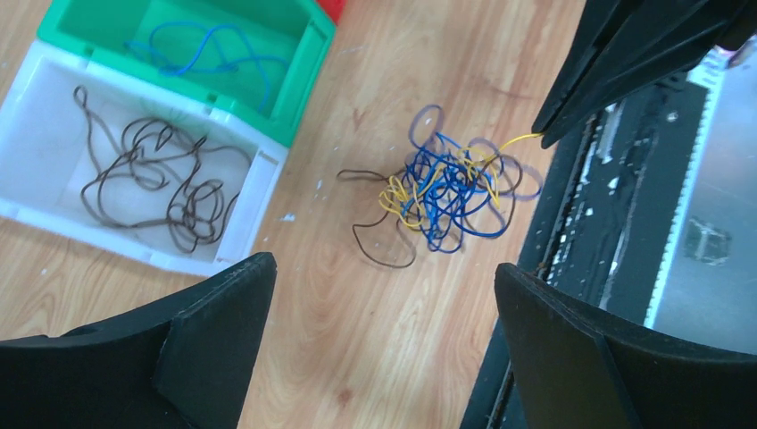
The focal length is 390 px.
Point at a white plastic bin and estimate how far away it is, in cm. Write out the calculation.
Location: (48, 170)
Edge pixels: (99, 247), (160, 88)
Span in pixels = √((160 - 99)² + (247 - 88)²) = 170 px
Real span ≈ 11.9 cm
Depth = focal length · real span / span in pixels = 390 · 11.9 / 170 = 27.3 cm
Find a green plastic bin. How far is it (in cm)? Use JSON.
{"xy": [90, 27], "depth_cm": 29.3}
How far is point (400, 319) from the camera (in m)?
0.368
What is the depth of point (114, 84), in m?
0.273
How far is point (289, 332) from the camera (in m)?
0.351
